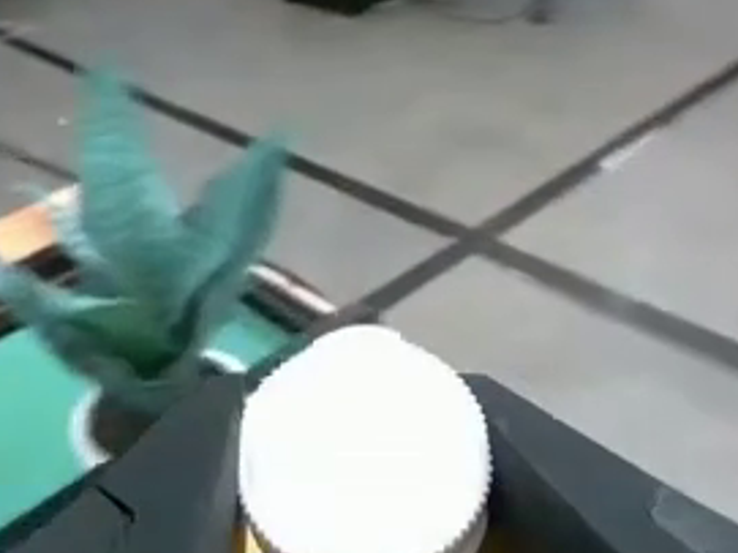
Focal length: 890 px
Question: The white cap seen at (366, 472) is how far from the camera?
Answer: About 0.09 meters.

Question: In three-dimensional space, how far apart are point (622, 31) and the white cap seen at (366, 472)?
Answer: Around 3.41 meters, point to point.

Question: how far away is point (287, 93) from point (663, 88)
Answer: My estimate is 1.23 meters.

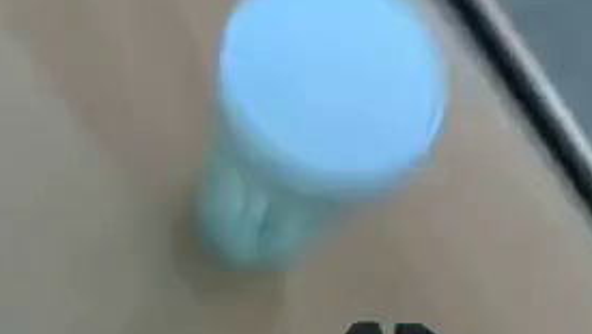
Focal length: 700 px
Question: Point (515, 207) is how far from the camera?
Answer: About 0.15 meters.

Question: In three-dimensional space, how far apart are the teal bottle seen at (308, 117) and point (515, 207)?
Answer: Around 0.08 meters, point to point.

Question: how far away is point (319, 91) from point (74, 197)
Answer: My estimate is 0.06 meters.

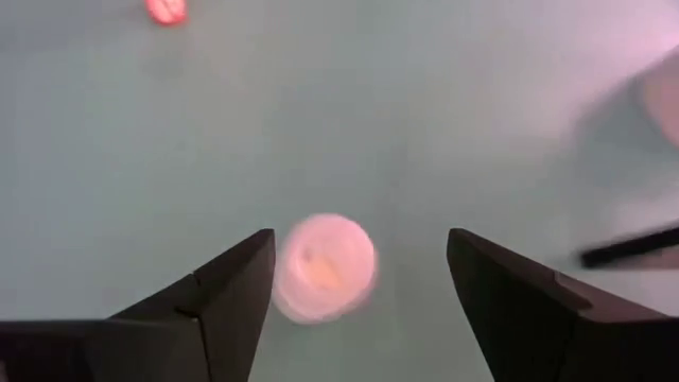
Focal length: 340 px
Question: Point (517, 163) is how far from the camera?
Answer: About 0.22 meters.

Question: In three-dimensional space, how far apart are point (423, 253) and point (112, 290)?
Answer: Around 0.15 meters, point to point.

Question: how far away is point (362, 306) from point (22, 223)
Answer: My estimate is 0.15 meters.

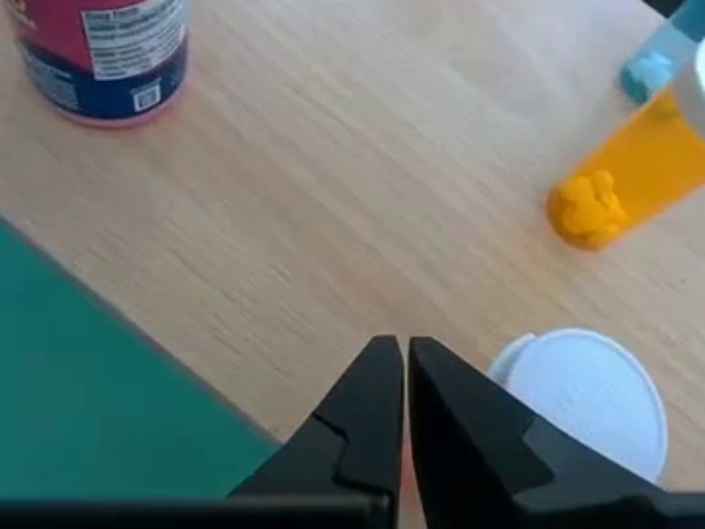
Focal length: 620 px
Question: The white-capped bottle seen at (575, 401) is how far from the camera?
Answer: About 0.09 meters.

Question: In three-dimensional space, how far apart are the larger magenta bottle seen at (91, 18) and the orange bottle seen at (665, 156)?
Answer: Around 0.12 meters, point to point.

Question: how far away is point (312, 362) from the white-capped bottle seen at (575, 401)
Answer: My estimate is 0.07 meters.

